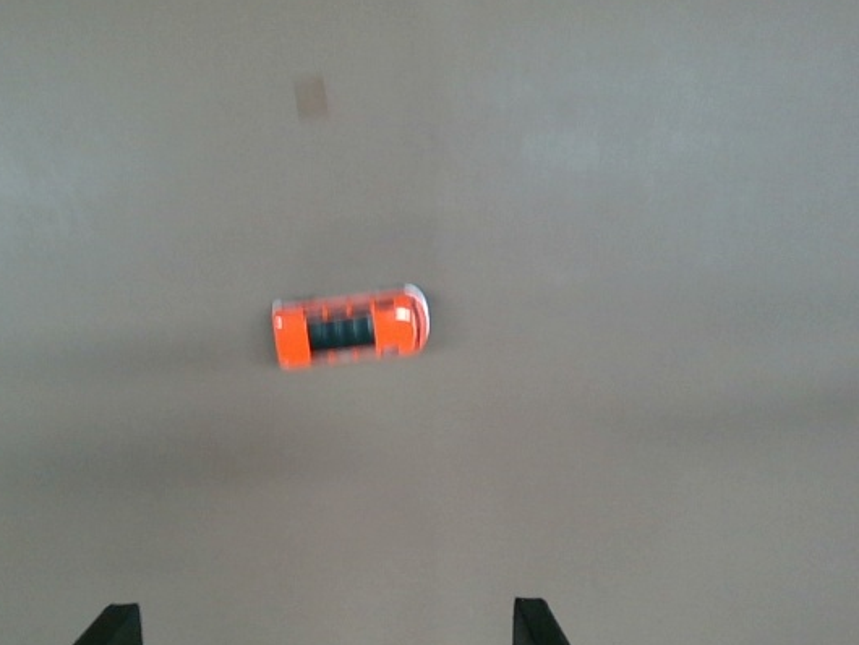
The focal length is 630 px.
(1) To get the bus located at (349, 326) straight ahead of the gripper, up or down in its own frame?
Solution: Up.
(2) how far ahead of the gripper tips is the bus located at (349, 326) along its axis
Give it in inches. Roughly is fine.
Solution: ~13 inches.
